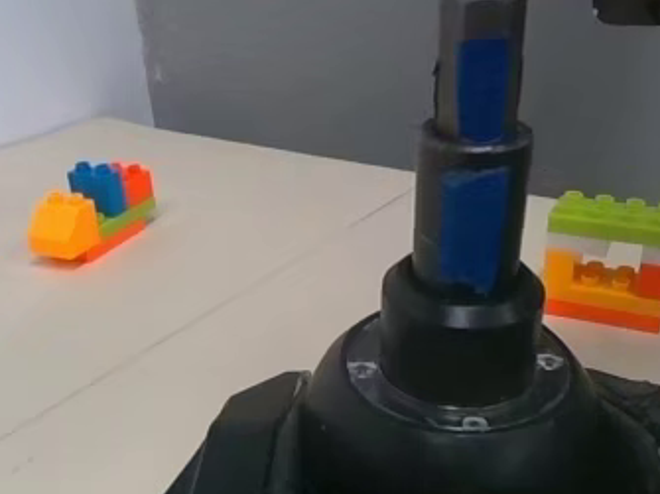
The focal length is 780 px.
> Find the difference in distance from the camera, the point at (156,124) versus the point at (446,140).
(a) 83 cm (b) 33 cm (c) 20 cm (d) 52 cm
(a)
> Estimate depth: the point at (530,355).
(a) 4 cm (b) 2 cm (c) 1 cm (d) 8 cm
(d)
> The point at (530,355) is how far from the point at (241,430)?
(a) 3 cm (b) 6 cm
(a)
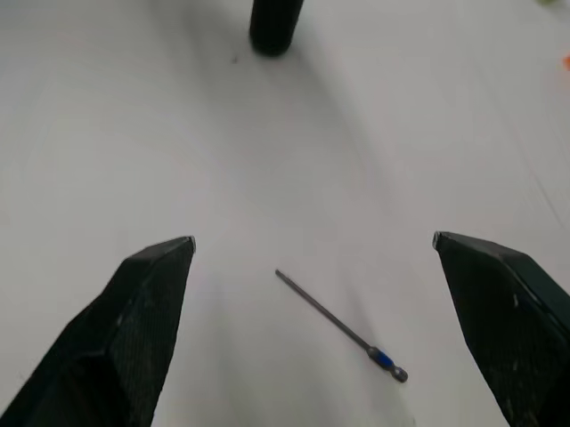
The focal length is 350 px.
> Estimate depth: the point at (77,324). (in cm) No need to be exact.
6 cm
> The point at (289,347) is how far from the point at (480,341)?
(a) 13 cm (b) 20 cm
(a)
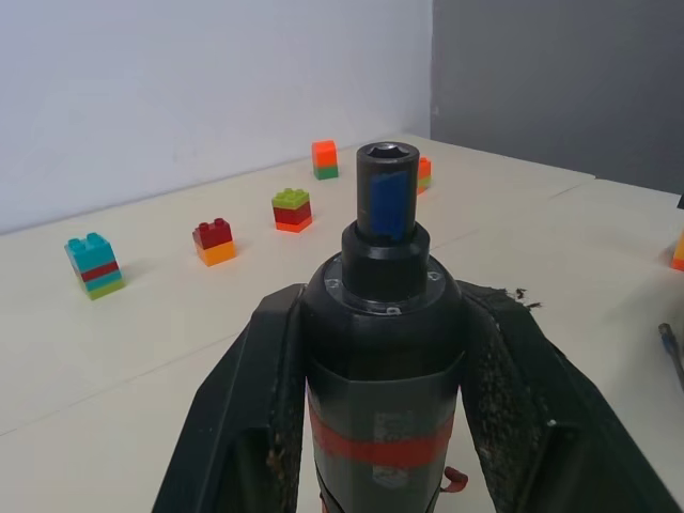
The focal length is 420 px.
> Estimate depth: the point at (359,362).
(a) 13 cm (b) 7 cm
(b)
> The point at (364,133) is how far from the point at (359,362)?
(a) 31 cm (b) 122 cm (c) 49 cm (d) 77 cm
(d)
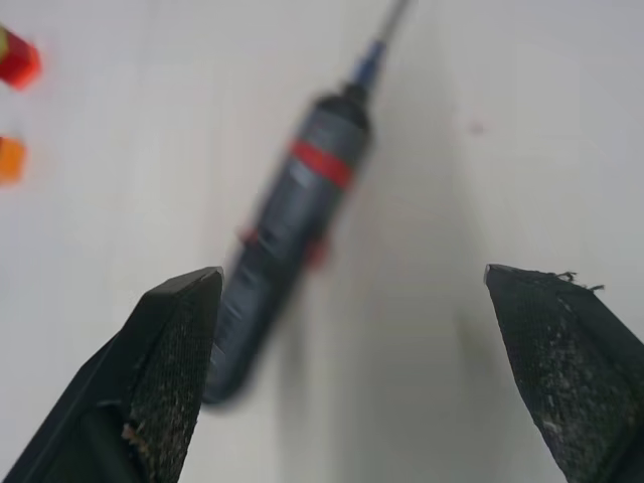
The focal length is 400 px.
> Estimate depth: the point at (5,59).
(a) 56 cm (b) 87 cm (c) 35 cm (d) 136 cm
(c)
> The point at (520,363) is how far from the point at (5,59)?
(a) 94 cm (b) 12 cm (c) 23 cm (d) 47 cm
(d)
